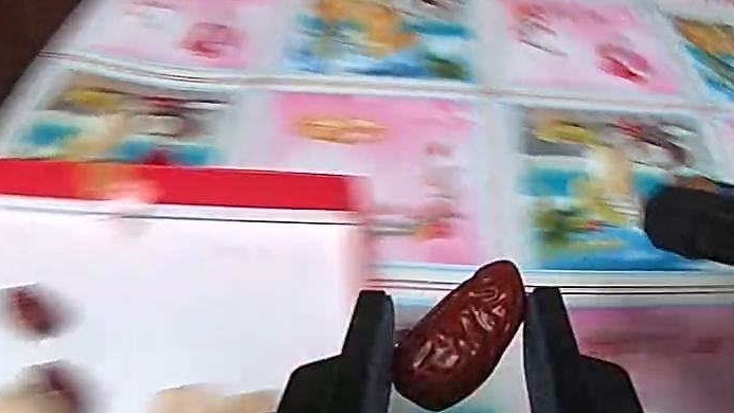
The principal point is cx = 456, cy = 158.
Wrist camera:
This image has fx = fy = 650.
In the camera's frame, with x right, y down, z forward, what is the (x, y, z) position of the red date in mm?
=> (1, 32, 108)
